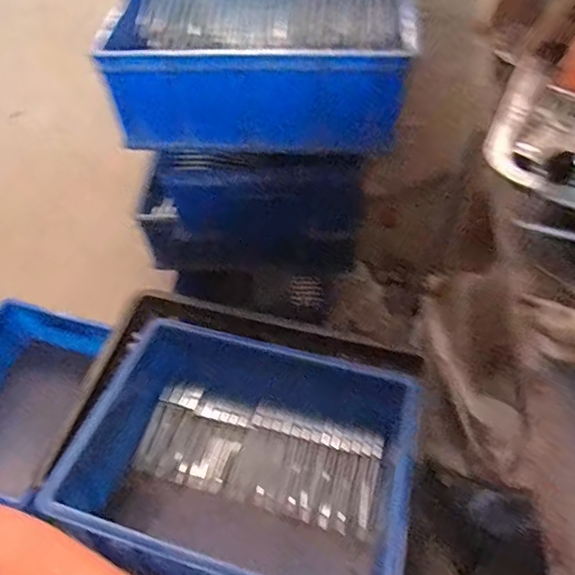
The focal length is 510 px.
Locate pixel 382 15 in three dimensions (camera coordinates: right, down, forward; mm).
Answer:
(136, -390, 758)

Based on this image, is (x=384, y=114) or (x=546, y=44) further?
(x=384, y=114)

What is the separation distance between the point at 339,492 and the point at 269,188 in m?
0.452

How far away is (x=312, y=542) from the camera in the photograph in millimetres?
560

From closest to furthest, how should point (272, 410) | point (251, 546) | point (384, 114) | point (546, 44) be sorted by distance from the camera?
1. point (546, 44)
2. point (251, 546)
3. point (272, 410)
4. point (384, 114)

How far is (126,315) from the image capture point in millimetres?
773

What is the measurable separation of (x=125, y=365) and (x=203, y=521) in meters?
0.209

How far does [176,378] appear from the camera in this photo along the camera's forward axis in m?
0.653

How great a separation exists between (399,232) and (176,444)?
70.7 centimetres

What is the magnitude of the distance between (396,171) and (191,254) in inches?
19.13

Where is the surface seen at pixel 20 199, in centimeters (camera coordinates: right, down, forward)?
(-70.5, -23.0, 131.2)

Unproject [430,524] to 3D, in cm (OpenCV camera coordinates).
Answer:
(22.8, 38.0, 80.4)

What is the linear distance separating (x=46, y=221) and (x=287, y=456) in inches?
38.55

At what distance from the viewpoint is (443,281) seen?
2.513ft

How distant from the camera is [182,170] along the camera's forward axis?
0.769 meters

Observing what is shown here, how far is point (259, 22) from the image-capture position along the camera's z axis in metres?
0.763

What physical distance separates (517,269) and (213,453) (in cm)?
41.2

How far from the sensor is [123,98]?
664 millimetres

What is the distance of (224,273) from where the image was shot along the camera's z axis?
945 mm

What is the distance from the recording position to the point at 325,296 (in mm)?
970

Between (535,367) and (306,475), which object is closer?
(535,367)

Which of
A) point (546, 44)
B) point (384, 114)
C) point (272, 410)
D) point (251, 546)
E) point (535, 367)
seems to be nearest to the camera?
point (535, 367)

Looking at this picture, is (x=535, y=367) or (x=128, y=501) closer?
(x=535, y=367)
